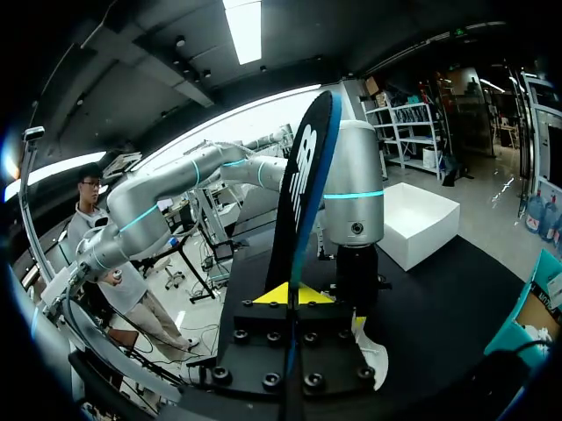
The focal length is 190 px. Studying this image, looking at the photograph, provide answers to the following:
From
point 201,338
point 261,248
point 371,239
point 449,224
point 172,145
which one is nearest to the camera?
point 371,239

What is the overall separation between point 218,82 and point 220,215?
11.088ft

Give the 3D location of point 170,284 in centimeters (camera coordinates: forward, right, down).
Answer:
(229.8, -195.5, 108.9)

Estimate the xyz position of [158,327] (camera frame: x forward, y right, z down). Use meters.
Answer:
(0.836, -0.938, 0.773)

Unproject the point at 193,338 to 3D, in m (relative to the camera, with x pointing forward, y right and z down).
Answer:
(1.271, -0.958, 1.173)

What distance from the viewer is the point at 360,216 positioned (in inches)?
9.73

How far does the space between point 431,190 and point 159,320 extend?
3.74 m

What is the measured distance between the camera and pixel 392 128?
3.83m

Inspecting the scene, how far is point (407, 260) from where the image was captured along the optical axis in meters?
0.49

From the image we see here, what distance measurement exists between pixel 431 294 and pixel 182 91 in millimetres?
3979

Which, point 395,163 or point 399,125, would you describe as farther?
point 395,163

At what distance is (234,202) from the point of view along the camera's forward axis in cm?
430.8

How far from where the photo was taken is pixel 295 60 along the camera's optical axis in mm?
3402

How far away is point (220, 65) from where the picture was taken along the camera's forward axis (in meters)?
2.57

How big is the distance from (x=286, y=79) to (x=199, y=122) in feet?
8.27

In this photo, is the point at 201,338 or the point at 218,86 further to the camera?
the point at 218,86

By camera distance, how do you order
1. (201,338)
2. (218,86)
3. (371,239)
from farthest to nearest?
(218,86)
(201,338)
(371,239)

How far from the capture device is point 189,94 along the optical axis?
2578mm

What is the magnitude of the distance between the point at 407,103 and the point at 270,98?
123.55 inches

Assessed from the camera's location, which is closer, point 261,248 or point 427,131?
point 261,248

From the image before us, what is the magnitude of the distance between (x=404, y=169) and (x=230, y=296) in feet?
13.78

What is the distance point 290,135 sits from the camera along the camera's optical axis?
60.80 inches

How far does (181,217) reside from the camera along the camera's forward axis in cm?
188.0
